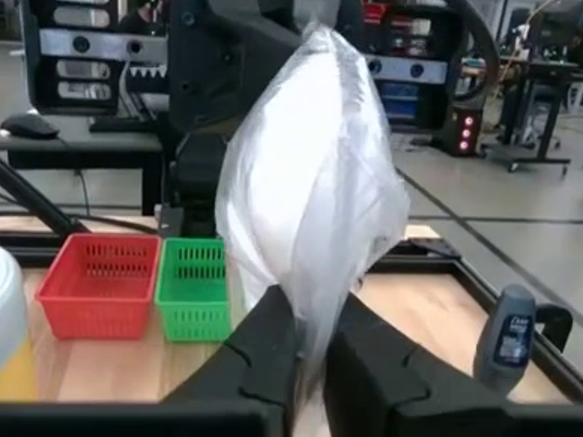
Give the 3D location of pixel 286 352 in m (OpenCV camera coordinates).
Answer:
(-0.001, 0.020, 0.073)

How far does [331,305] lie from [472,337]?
549 mm

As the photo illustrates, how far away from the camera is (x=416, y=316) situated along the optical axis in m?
0.612

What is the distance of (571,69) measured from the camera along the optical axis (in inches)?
172.30

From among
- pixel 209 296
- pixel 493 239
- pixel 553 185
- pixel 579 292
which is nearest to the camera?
pixel 209 296

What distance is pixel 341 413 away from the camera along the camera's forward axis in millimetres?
83

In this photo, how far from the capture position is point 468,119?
4881 mm

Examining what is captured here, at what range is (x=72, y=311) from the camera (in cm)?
47.0

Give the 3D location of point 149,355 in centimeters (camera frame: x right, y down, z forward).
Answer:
(-14.5, 13.9, 48.8)

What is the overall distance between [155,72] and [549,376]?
0.518 meters

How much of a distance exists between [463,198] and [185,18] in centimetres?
389.8

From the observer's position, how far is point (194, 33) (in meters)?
0.176

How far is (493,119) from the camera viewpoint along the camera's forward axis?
17.263ft

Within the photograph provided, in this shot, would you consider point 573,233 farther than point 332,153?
Yes

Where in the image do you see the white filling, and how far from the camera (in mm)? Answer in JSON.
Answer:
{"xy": [304, 173], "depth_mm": 96}

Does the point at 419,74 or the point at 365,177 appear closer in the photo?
the point at 365,177

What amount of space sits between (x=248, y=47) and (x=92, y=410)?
135mm

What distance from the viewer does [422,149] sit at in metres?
5.135
